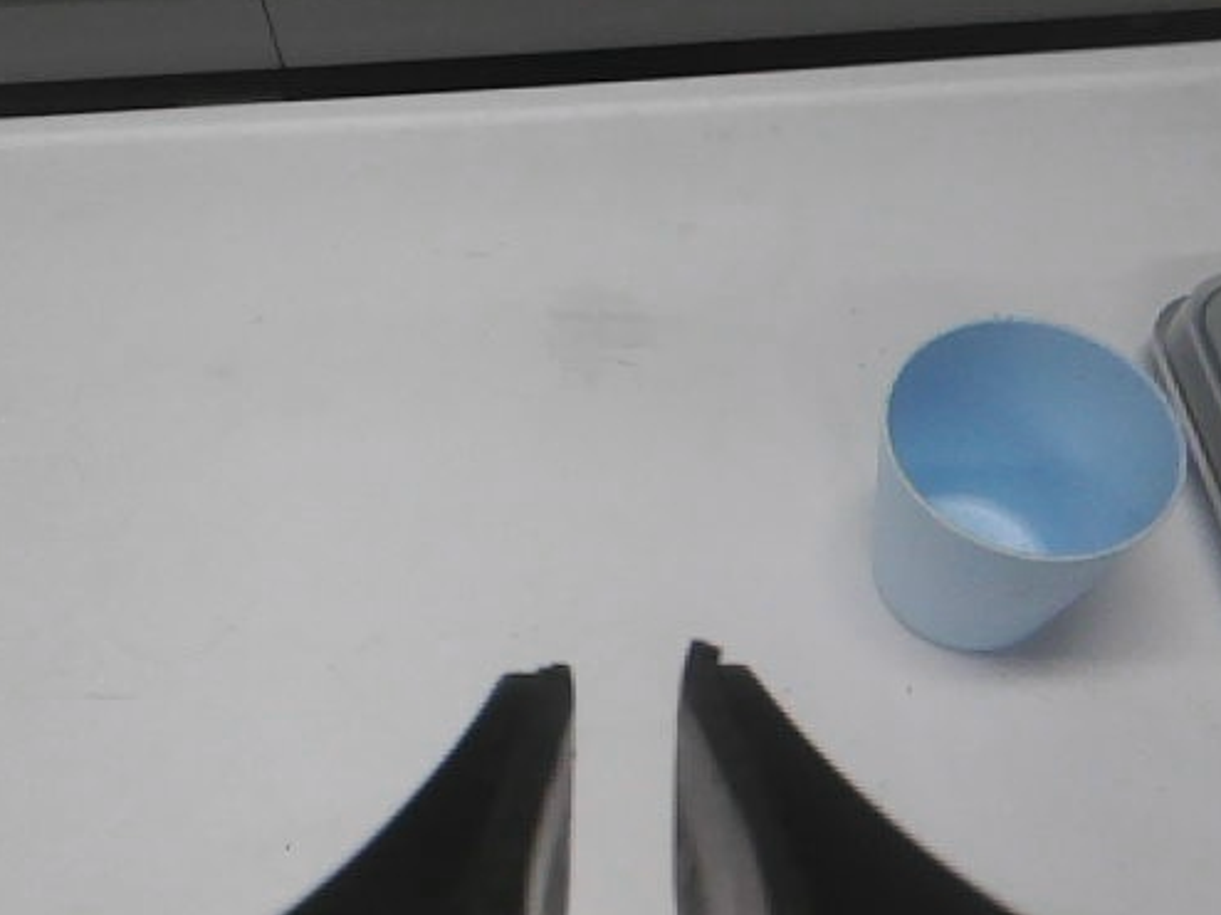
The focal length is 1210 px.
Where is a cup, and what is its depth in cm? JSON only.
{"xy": [1031, 446], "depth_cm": 36.9}
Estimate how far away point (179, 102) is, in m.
0.505
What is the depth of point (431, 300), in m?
0.443
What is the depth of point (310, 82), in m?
0.504
